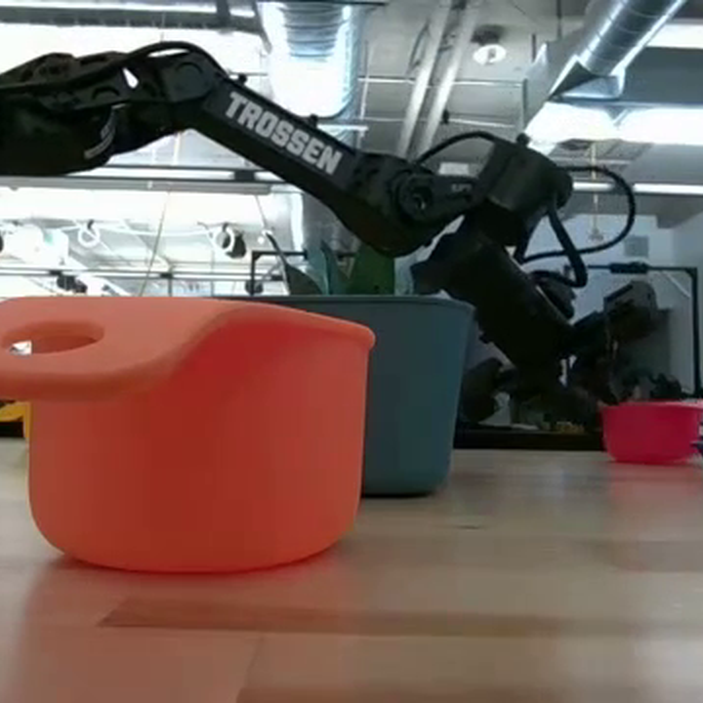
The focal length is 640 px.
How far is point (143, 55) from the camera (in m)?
0.434
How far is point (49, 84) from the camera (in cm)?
40.6
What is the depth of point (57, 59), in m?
0.408
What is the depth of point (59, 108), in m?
0.406
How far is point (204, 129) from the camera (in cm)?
47.8
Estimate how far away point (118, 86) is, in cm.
41.6
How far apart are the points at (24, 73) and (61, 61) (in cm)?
2.5
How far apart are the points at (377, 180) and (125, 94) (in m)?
0.180
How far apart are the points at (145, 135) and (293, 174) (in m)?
0.118
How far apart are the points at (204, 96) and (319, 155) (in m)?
0.090
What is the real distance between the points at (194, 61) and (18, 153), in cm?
13.5
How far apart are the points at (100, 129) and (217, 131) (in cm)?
8.2
